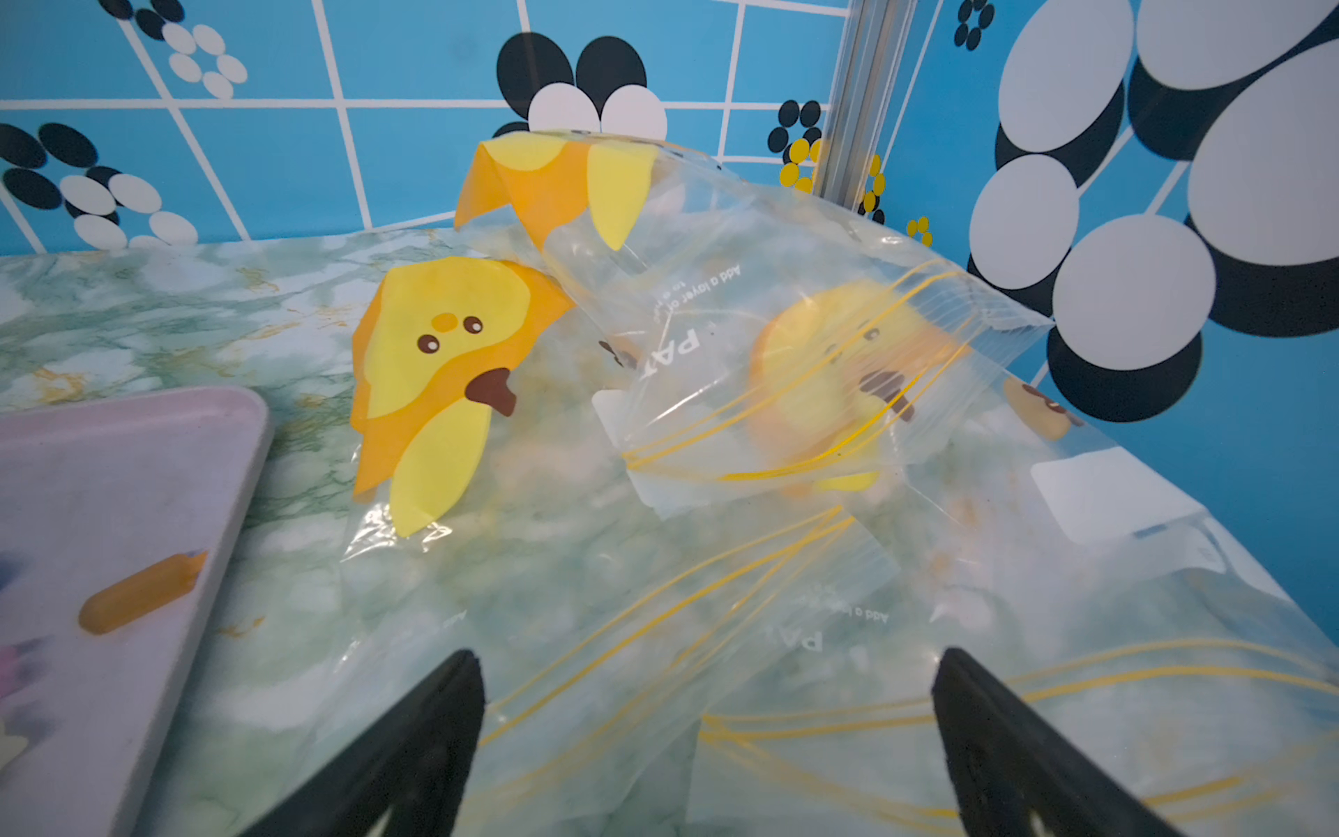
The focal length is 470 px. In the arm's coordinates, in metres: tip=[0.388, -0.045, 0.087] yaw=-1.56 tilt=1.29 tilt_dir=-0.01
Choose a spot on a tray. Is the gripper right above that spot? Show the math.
Tray: pixel (164, 486)
Spot straight below the gripper: (678, 769)
Error right in the image ≈ -0.210 m
Error up in the image ≈ 0.080 m
Image right, in the arm's axes = (cos(yaw), sin(yaw)) = (cos(-1.56), sin(-1.56)) = (0.011, -1.000)
Image up, in the arm's axes = (-sin(yaw), cos(yaw)) = (1.000, 0.011)
Move = error right × image right + error up × image up = -0.210 × (0.011, -1.000) + 0.080 × (1.000, 0.011) = (0.078, 0.211) m
New position = tip + move = (0.388, -0.045) + (0.078, 0.211) = (0.466, 0.166) m
Distance to move = √(0.078² + 0.211²) = 0.225 m
Lined up (within 0.02 m)? 0.225 ≥ 0.02, so no
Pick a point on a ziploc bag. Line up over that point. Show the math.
Ziploc bag: pixel (1076, 632)
Spot straight below the gripper: (678, 769)
Error right in the image ≈ 0.157 m
Error up in the image ≈ 0.046 m
Image right, in the arm's axes = (cos(yaw), sin(yaw)) = (cos(-1.56), sin(-1.56)) = (0.011, -1.000)
Image up, in the arm's axes = (-sin(yaw), cos(yaw)) = (1.000, 0.011)
Move = error right × image right + error up × image up = 0.157 × (0.011, -1.000) + 0.046 × (1.000, 0.011) = (0.048, -0.156) m
New position = tip + move = (0.388, -0.045) + (0.048, -0.156) = (0.436, -0.201) m
Distance to move = √(0.048² + (-0.156)²) = 0.163 m
Already lined up (within 0.02 m)? 0.163 ≥ 0.02, so no
